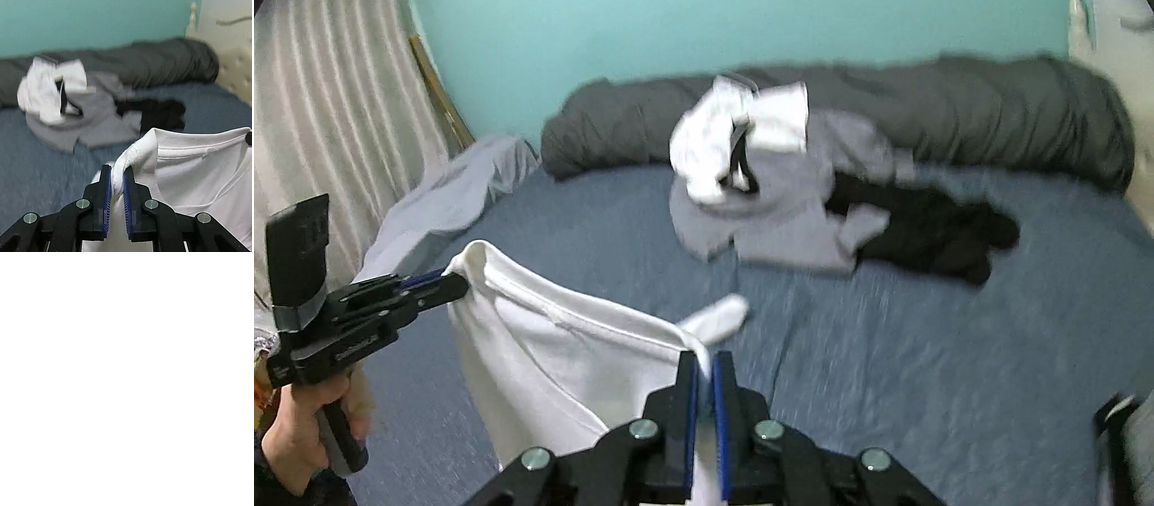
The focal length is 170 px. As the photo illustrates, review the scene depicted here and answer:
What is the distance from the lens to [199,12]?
1.08 metres

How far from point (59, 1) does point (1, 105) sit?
0.66 metres

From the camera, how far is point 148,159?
0.433 ft

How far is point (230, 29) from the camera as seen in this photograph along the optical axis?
2.787 feet

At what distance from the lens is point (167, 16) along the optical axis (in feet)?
3.45

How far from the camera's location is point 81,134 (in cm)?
57.9

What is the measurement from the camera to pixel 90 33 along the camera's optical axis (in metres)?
0.93

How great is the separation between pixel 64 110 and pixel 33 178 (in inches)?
10.64

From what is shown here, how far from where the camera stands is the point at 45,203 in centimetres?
36.1

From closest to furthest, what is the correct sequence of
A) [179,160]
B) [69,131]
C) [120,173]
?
[120,173] → [179,160] → [69,131]

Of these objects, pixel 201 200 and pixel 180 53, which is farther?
pixel 180 53

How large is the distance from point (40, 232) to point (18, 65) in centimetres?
87.8

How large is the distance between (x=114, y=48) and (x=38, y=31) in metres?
0.48

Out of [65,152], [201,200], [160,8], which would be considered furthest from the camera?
[160,8]

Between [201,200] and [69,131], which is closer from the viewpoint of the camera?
[201,200]

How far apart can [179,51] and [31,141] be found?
95.2 centimetres

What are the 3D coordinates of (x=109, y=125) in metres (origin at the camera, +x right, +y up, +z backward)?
(-0.060, 0.002, -0.613)

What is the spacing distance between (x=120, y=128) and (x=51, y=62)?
50.2 cm

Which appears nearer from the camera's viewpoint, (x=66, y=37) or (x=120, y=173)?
(x=120, y=173)

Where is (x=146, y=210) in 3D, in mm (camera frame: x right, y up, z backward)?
(10, -38, -70)

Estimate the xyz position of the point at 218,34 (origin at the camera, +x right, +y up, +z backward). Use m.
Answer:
(0.656, 0.629, -0.951)

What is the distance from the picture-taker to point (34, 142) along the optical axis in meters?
0.53

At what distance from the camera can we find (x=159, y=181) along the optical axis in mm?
146
